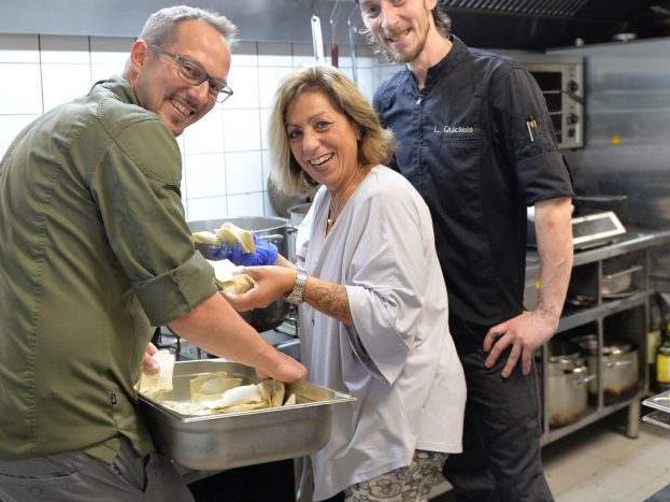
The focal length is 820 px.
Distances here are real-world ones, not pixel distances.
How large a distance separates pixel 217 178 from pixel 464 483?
1.48m

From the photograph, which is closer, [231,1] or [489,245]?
[489,245]

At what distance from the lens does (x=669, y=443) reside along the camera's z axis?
3737 mm

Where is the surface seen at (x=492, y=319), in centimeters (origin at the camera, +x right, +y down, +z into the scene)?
(40, 17, 208)

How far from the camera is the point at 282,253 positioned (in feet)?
8.58

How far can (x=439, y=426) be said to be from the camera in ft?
5.83

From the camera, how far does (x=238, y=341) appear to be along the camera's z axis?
148cm

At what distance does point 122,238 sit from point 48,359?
238mm

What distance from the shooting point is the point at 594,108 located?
4.24 meters

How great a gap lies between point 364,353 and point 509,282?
1.75ft

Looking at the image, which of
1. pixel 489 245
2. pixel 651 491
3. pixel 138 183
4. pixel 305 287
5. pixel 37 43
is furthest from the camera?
pixel 651 491

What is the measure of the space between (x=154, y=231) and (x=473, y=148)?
987mm

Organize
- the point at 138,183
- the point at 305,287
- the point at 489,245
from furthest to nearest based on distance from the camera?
the point at 489,245, the point at 305,287, the point at 138,183

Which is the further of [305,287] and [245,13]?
[245,13]

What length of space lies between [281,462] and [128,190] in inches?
62.7

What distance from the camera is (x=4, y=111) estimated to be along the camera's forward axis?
2.59 meters

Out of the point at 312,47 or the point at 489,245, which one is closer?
the point at 489,245

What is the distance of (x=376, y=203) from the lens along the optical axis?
1.70 metres

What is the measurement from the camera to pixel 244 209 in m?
3.17

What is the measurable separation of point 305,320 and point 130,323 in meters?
0.53

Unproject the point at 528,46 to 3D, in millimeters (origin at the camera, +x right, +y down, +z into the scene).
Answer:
(1024, -1081, 4305)

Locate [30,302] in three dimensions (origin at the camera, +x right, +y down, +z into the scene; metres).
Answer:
(-0.50, 0.08, 1.37)

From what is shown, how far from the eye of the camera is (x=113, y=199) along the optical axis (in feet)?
4.45
